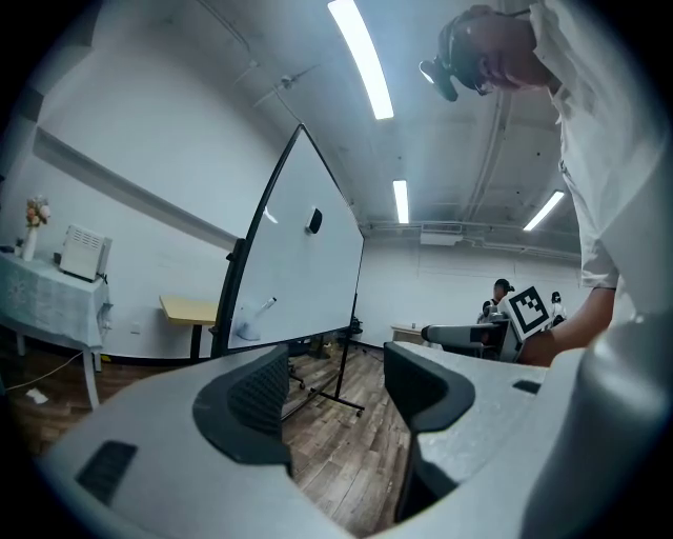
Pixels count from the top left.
Prompt: whats closer to the camera the marker at (271, 302) or the whiteboard at (300, 254)
Response: The marker.

Prompt: How far is the spot at pixel (322, 151) from where the picture was taken?
Response: Around 2.21 m.

Prompt: What's the depth of the spot at pixel (368, 279) in this frame?
Response: Around 4.43 m.

Prompt: Can you tell how far the spot at pixel (213, 294) is from the camera?
Response: Around 1.47 m.

